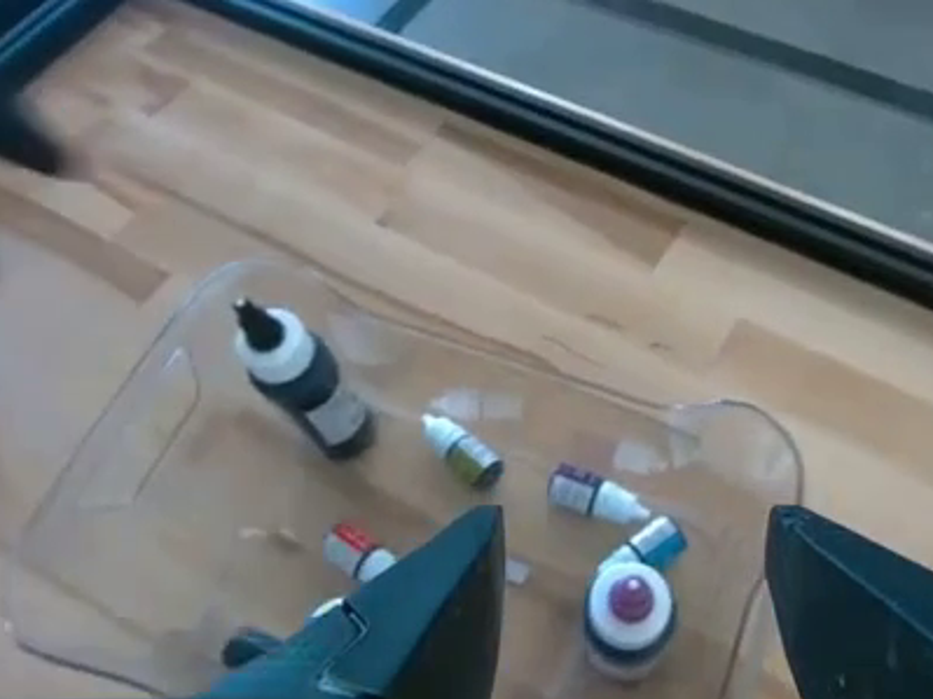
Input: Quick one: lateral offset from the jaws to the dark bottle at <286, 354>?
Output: 13.0 centimetres to the left
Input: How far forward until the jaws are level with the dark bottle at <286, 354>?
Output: About 20.2 centimetres
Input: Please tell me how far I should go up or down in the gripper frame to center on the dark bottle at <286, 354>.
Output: 2.8 centimetres down
